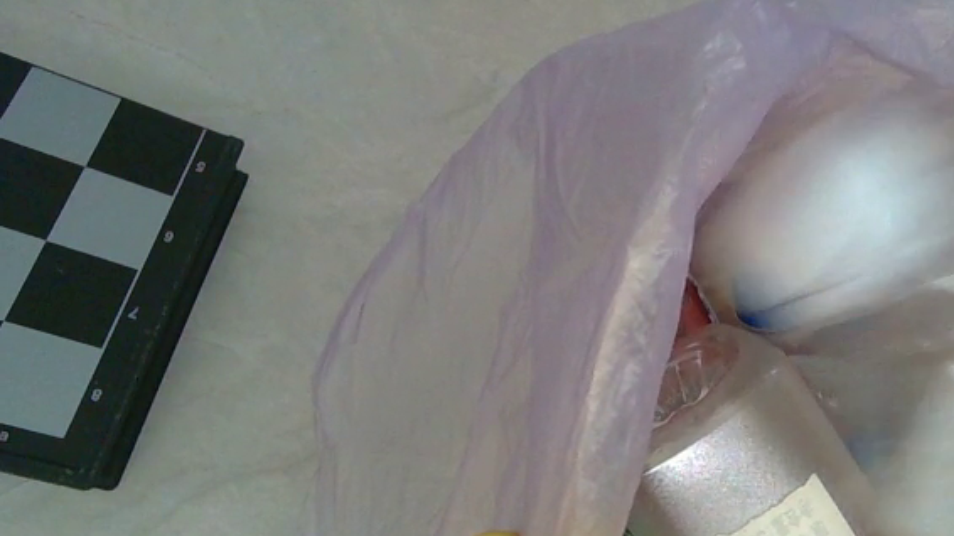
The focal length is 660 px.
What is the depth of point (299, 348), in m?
0.361
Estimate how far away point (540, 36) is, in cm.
46.4
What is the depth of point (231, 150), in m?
0.334
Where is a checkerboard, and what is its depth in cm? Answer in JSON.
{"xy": [118, 189], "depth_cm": 31.2}
